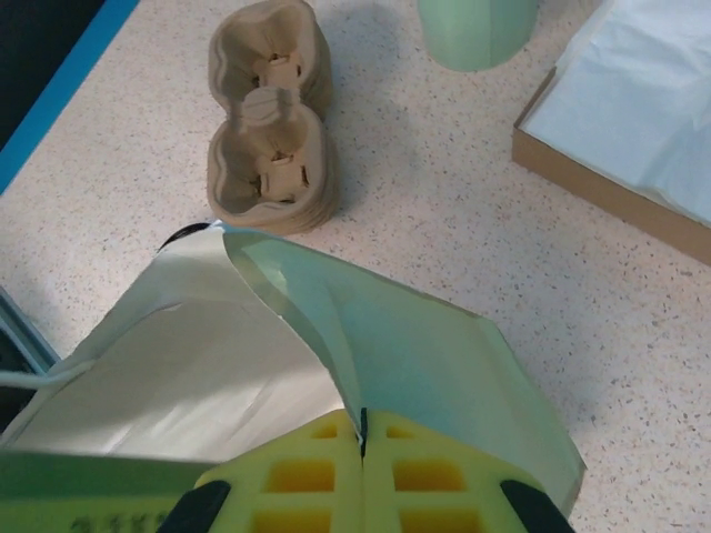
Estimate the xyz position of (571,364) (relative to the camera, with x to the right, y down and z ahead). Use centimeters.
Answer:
(16.4, 7.2, 33.2)

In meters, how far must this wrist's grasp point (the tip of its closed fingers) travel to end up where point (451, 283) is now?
0.292

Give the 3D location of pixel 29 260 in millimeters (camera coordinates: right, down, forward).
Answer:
(-413, -13, 542)

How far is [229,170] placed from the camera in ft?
1.225

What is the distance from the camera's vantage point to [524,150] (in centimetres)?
34.8

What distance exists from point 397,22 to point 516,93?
152mm

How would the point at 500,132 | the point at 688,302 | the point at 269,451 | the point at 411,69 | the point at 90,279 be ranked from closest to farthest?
the point at 269,451, the point at 688,302, the point at 500,132, the point at 411,69, the point at 90,279

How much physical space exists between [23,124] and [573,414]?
774 mm

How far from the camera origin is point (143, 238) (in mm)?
491

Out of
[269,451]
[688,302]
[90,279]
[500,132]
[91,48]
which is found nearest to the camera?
[269,451]

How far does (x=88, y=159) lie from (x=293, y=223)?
36.3 centimetres

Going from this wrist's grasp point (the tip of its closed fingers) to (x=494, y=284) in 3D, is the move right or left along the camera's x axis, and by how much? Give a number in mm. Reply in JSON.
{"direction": "right", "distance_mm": 113}

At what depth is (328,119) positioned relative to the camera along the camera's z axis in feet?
1.473

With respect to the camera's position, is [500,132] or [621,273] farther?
[500,132]

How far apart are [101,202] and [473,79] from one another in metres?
0.447

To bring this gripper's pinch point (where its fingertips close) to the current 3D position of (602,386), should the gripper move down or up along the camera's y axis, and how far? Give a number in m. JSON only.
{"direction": "down", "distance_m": 0.052}

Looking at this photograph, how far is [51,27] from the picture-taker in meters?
0.593

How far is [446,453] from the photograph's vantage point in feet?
0.230

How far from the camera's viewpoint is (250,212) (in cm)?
35.3

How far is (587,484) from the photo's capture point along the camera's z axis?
0.311 meters

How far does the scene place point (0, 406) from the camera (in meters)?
0.446

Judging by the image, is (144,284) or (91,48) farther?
(91,48)

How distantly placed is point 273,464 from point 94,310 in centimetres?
50.8

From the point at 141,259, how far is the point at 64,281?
4.48 inches

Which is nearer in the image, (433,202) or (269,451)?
(269,451)

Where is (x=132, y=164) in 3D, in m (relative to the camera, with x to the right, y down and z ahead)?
(-0.271, -0.128, 0.522)

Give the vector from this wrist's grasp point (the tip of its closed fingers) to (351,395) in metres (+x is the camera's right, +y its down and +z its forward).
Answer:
(-0.002, -0.009, -0.005)
